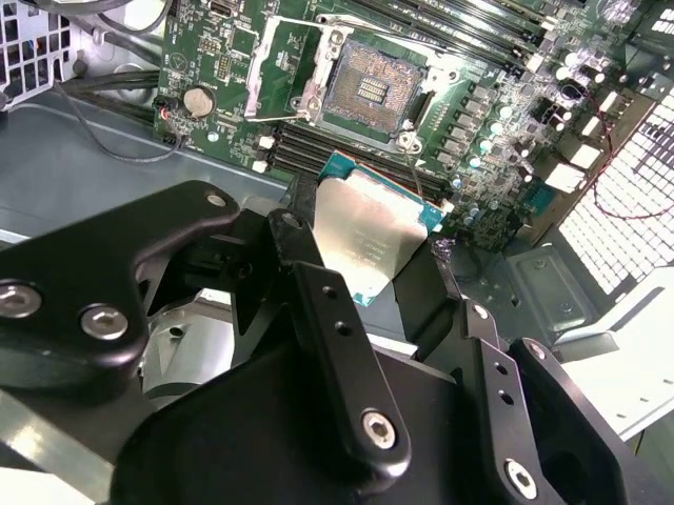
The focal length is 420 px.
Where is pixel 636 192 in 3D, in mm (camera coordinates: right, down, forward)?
(186, -36, 255)

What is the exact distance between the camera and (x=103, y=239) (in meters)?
0.076

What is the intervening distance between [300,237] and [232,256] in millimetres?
18

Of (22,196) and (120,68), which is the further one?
(120,68)

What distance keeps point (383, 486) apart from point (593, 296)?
25.0cm

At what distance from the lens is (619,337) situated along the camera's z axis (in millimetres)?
234

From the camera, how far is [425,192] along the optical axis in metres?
0.334

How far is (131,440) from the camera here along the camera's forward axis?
58 mm

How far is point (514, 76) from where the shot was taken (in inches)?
11.07

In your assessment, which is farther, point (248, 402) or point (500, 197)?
point (500, 197)

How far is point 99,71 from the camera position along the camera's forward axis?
305mm

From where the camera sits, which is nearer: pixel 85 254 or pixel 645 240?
pixel 85 254

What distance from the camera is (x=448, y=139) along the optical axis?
30.5 centimetres

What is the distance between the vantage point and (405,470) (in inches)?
2.65

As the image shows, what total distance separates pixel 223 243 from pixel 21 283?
0.045 meters

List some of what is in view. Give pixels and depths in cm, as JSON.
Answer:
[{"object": "cpu", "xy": [374, 225], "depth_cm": 14.1}]

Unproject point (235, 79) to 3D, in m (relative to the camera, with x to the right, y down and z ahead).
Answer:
(-0.070, -0.119, 0.290)

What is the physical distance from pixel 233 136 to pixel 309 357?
27.1 centimetres
